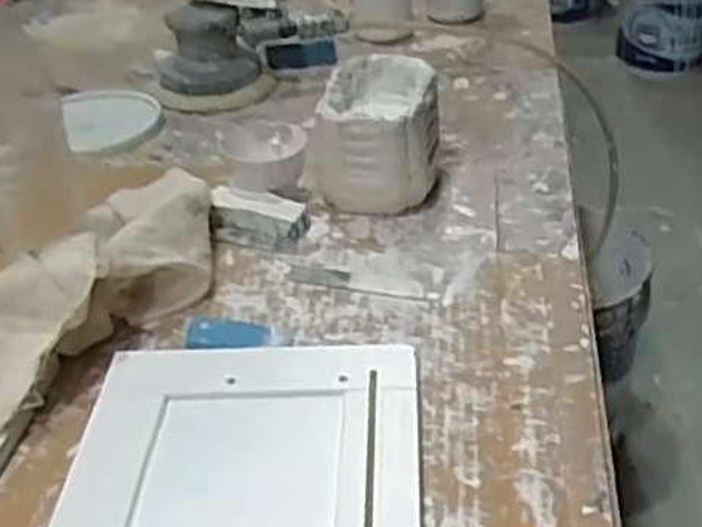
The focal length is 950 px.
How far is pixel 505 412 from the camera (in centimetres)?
52.5

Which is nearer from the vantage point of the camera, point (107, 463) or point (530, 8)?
point (107, 463)

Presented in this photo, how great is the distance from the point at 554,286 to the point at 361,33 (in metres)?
0.501

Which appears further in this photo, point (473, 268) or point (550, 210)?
point (550, 210)

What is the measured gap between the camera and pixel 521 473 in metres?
0.486

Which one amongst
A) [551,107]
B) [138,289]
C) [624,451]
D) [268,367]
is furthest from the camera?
[624,451]

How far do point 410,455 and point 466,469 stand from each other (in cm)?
3.0

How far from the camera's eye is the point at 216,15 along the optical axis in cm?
88.6

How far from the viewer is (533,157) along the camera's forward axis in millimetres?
776

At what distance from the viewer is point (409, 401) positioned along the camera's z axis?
0.523 meters

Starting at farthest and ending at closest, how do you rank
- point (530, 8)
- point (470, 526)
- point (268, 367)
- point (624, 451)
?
point (624, 451)
point (530, 8)
point (268, 367)
point (470, 526)

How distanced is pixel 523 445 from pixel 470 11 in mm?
691

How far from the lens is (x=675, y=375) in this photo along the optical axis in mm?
1631

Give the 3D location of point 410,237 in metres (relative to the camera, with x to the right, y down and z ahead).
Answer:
(0.043, -0.019, 0.677)

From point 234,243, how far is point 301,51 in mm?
353

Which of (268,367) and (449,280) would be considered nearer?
(268,367)

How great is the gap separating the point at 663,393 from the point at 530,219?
3.384ft

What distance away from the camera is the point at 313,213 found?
73.2 centimetres

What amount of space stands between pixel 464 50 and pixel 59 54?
16.31 inches

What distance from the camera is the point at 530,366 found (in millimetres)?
556

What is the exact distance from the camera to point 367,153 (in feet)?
2.187

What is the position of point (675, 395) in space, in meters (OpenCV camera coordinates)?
(0.561, 0.229, 1.612)

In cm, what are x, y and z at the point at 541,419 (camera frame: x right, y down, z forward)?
(10.5, 8.6, 52.0)
